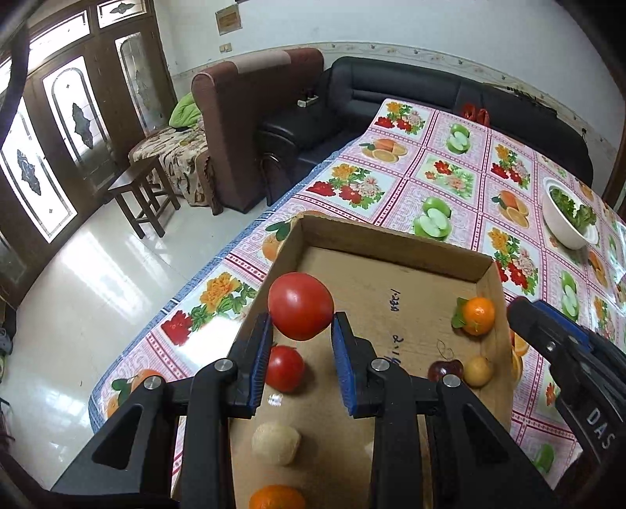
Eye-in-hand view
Input: Out of the box near 391,250 and the round red tomato near 300,305, which is closer in?
[A] the box [B] the round red tomato
Output: B
Input: What distance separates the spot at pixel 496,174 from the camera?
[A] 31.1 cm [B] 49.7 cm [C] 79.6 cm
Output: A
Input: Camera distance of the spot at pixel 226,150?
[A] 505.9 cm [B] 187.2 cm [C] 113.9 cm [D] 307.7 cm
Output: C
Input: Can you tell how far the spot at pixel 285,102 is from the camera?
[A] 124.8 cm [B] 177.6 cm [C] 87.6 cm [D] 252.9 cm
Output: A
Input: Which is at a greater distance from the camera, the floor near 98,282 or the spot at pixel 175,77?
[A] the spot at pixel 175,77 [B] the floor near 98,282
Output: A
Input: Find the distance between the box near 391,250 and the round red tomato near 300,305.
[A] 14.3 cm [B] 7.1 cm
Output: A
